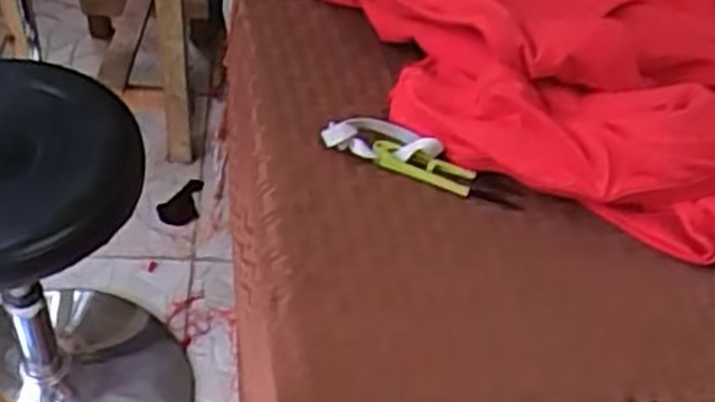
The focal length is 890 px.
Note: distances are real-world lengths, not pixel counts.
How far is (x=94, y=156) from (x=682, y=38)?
55.0 cm

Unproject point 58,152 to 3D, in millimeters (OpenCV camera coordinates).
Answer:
(-303, -50, 888)

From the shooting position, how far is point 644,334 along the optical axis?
1.662ft

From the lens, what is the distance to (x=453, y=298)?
513 mm

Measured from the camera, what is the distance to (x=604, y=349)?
49.1 cm

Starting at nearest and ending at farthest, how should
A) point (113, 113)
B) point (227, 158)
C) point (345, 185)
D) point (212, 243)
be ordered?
point (345, 185), point (227, 158), point (113, 113), point (212, 243)

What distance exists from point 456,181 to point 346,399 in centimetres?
19.1

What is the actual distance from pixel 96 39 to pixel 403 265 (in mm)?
1418

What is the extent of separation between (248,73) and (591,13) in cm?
24.8

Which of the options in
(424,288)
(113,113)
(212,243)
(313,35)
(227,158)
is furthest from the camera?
(212,243)

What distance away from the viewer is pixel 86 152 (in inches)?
34.95

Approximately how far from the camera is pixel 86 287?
1.33 meters

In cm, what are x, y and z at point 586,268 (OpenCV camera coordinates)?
(13.8, 4.1, 54.4)

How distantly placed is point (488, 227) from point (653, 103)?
0.13m

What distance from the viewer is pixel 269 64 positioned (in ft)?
2.17

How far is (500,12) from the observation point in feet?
1.96

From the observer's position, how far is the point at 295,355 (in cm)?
48.0

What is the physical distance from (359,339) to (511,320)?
0.285ft

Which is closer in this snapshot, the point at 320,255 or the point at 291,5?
the point at 320,255

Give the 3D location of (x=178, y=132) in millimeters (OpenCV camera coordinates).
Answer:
(-309, -119, 1525)

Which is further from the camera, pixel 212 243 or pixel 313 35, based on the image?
pixel 212 243

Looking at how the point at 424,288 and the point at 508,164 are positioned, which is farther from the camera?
the point at 508,164

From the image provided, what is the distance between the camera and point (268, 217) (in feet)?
1.81
